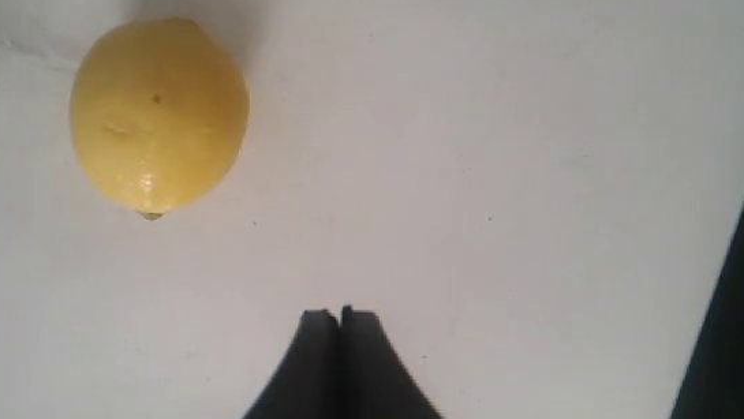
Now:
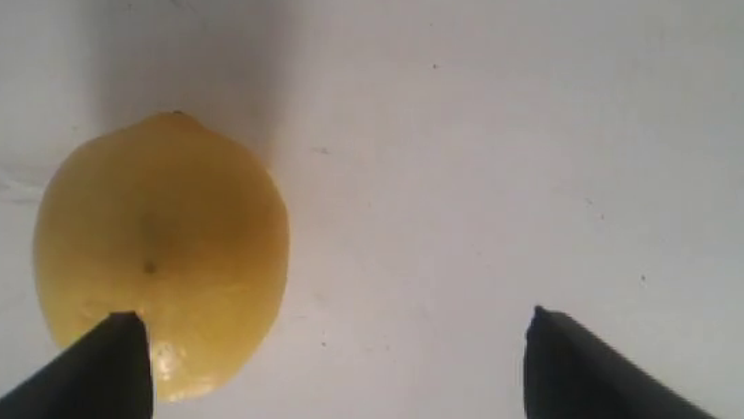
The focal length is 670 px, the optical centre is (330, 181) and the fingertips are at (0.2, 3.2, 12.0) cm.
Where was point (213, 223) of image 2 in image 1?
[202, 83]
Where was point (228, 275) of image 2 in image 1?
[206, 120]
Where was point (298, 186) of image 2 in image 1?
[260, 100]
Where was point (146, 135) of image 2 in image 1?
[167, 23]
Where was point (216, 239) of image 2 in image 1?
[202, 94]
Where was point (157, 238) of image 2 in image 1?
[164, 83]
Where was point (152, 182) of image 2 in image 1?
[167, 48]
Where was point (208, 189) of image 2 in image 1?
[202, 62]
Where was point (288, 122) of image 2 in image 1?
[262, 51]
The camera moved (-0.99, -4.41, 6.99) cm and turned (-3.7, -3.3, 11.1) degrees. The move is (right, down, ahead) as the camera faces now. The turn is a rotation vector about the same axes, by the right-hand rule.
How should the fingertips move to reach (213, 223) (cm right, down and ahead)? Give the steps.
In image 1: (202, 83)
Lens distortion: small
Corrected for the turn = (202, 83) rotated by (3.7, 3.3, -11.1) degrees = (220, 63)
Parallax in y = 63 - 223 = -160 px
Pixels from centre = 63 - 181 = -118 px
Depth = (focal length * move down - pixels from centre * move ahead) / parallax = (670 * (-4.41) - (-118) * 6.99) / (-160) = (-2954.7 - (-824.82)) / (-160) = -2129.88 / (-160) = 13.3 cm
Right of the camera = (x - centre x) * depth / focal length = (213 - 330) * 13.3 / 670 = -2.3 cm
Down from the camera = (y - centre y) * depth / focal length = (223 - 181) * 13.3 / 670 = 0.8 cm
Offset = (right, down, depth) - fingertips = (-2.3, 0.8, 13.3) - (0.2, 3.2, 12.0) = (-2.5, -2.4, 1.3) cm
Between the fingers? no
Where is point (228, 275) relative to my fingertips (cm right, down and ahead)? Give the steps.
In image 1: (206, 120)
Lens distortion: small
Corrected for the turn = (206, 120) rotated by (3.7, 3.3, -11.1) degrees = (231, 98)
Parallax in y = 98 - 275 = -177 px
Pixels from centre = 98 - 181 = -83 px
Depth = (focal length * move down - pixels from centre * move ahead) / parallax = (670 * (-4.41) - (-83) * 6.99) / (-177) = (-2954.7 - (-580.17)) / (-177) = -2374.53 / (-177) = 13.4 cm
Right of the camera = (x - centre x) * depth / focal length = (228 - 330) * 13.4 / 670 = -2.0 cm
Down from the camera = (y - centre y) * depth / focal length = (275 - 181) * 13.4 / 670 = 1.9 cm
Offset = (right, down, depth) - fingertips = (-2.0, 1.9, 13.4) - (0.2, 3.2, 12.0) = (-2.2, -1.3, 1.4) cm
Between the fingers? no
